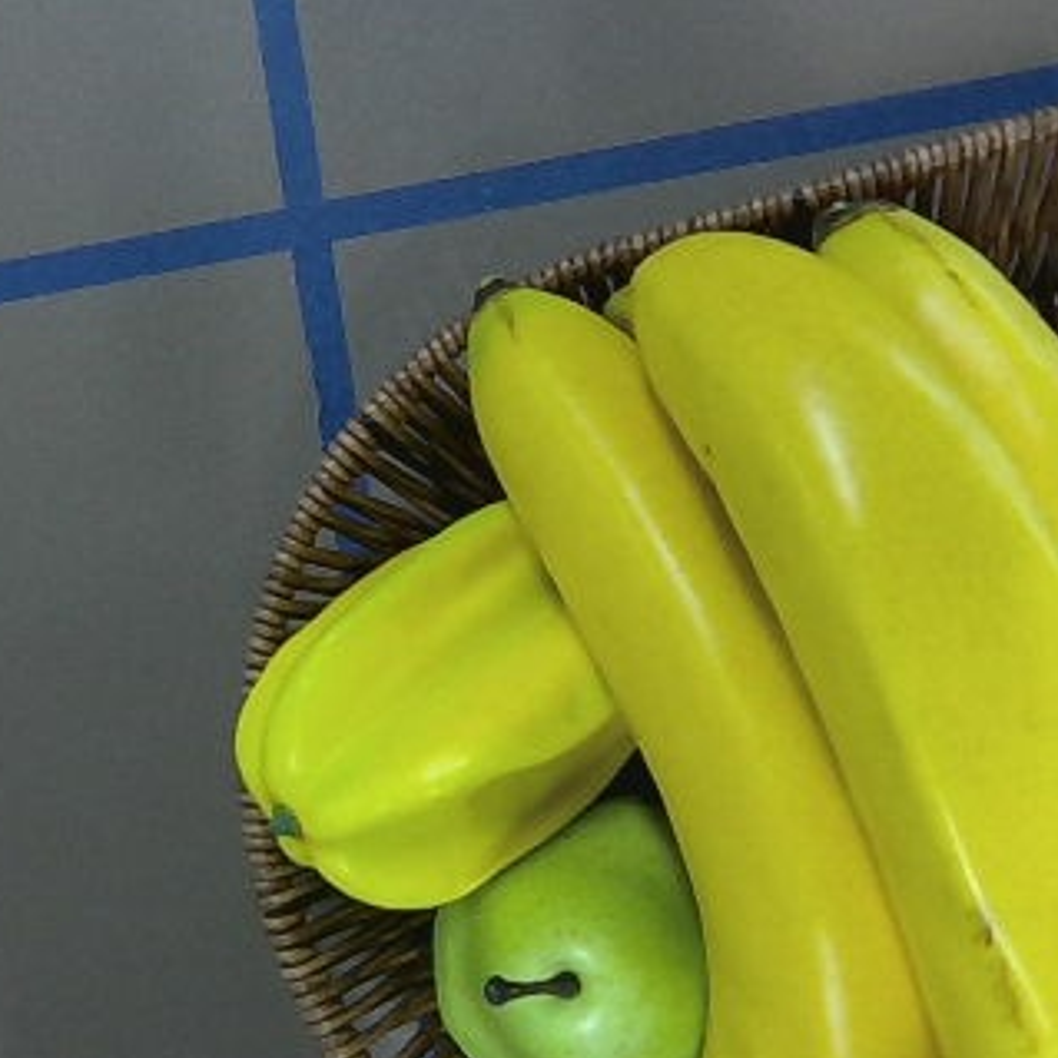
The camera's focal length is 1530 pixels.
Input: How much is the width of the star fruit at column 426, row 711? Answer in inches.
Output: 2.7in.
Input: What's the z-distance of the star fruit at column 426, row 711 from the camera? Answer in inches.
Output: 11.4in.
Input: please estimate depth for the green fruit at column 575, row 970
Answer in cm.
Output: 28.8cm.
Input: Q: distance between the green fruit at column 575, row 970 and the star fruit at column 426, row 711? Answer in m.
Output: 0.056m.
